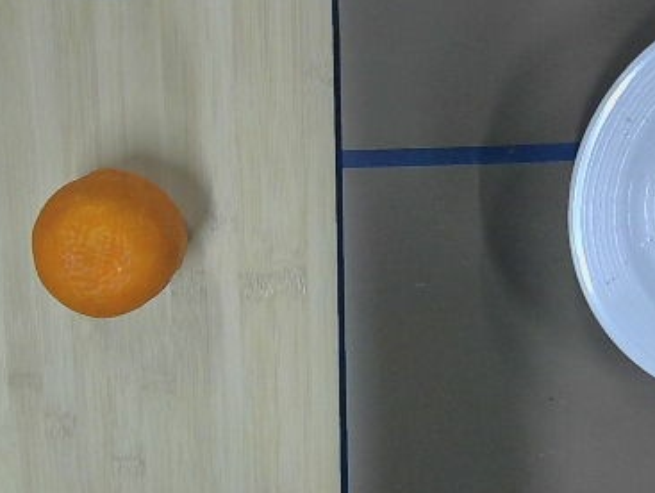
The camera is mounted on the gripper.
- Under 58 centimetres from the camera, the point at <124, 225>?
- Yes
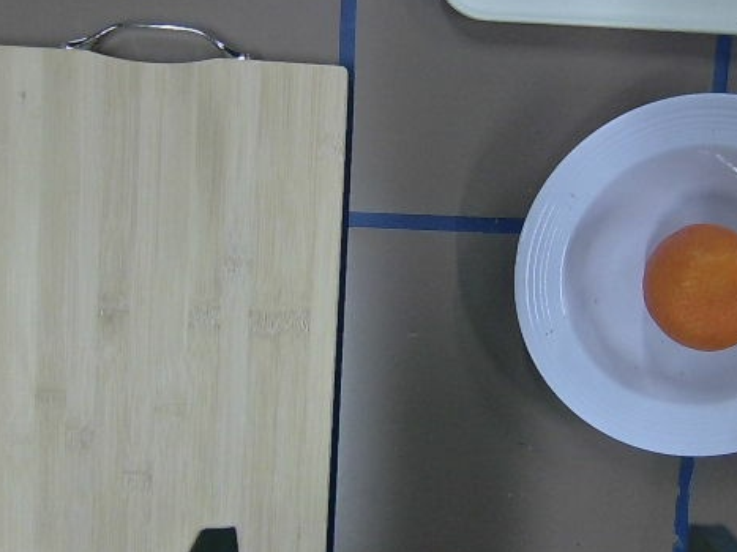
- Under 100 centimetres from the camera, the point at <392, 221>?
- Yes
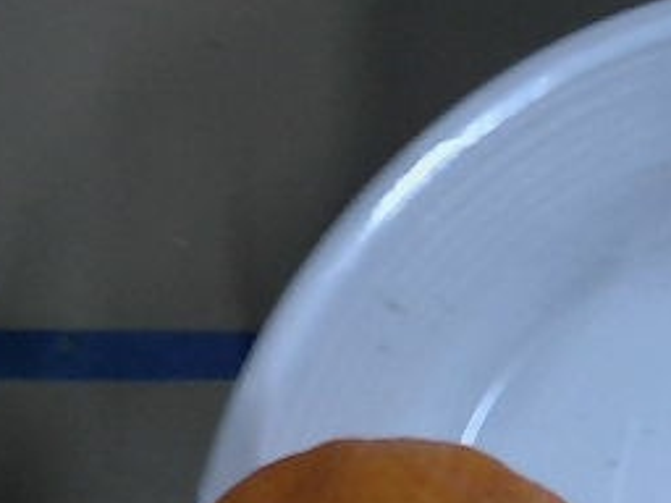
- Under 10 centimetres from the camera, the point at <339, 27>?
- No
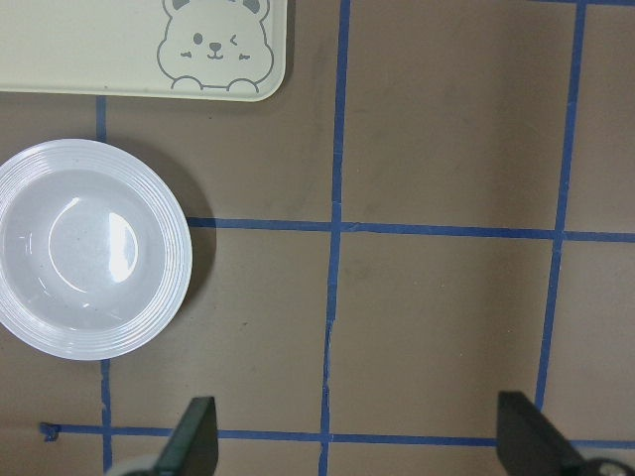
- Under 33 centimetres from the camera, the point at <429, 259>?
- No
